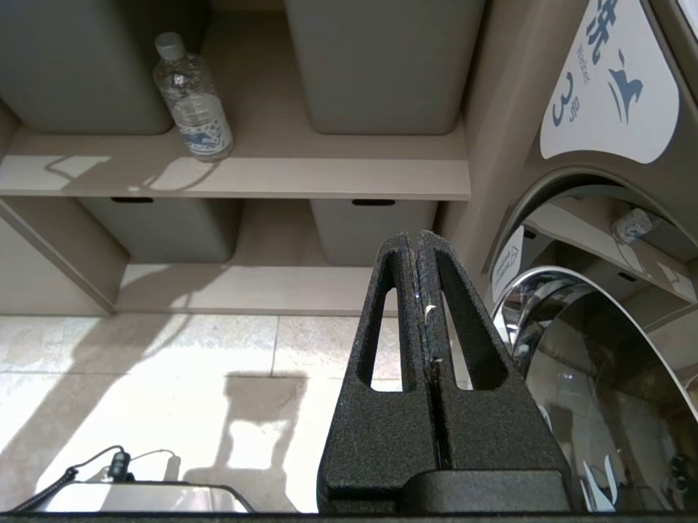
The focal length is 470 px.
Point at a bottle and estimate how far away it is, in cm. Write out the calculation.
Location: (181, 71)
Endpoints: (164, 33), (216, 159)
Apparent size = √((216 − 164)² + (159 − 33)²) = 136 px
Actual size ≈ 18.9 cm
Depth = focal length × actual size / apparent size = 470 × 18.9 / 136 = 65.3 cm
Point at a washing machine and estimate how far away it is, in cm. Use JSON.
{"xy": [662, 300], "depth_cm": 24.3}
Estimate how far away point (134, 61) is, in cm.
63.3
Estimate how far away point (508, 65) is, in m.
0.492
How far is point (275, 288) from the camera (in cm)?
108.2
